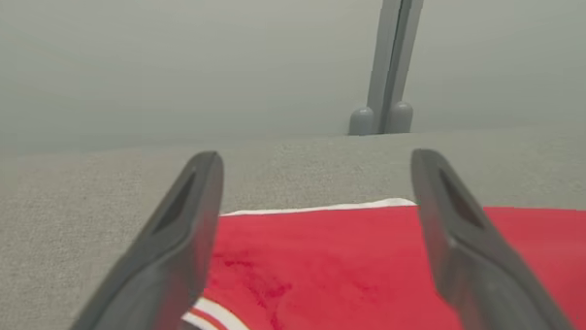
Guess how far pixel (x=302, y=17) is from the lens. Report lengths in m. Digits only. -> 0.652
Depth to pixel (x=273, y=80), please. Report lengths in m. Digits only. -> 0.701
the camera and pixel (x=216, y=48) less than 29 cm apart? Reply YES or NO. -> NO
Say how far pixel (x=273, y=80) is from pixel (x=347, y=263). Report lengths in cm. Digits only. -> 47.2
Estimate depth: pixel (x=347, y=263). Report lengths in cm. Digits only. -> 26.6
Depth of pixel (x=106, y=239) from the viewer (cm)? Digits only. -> 33.2
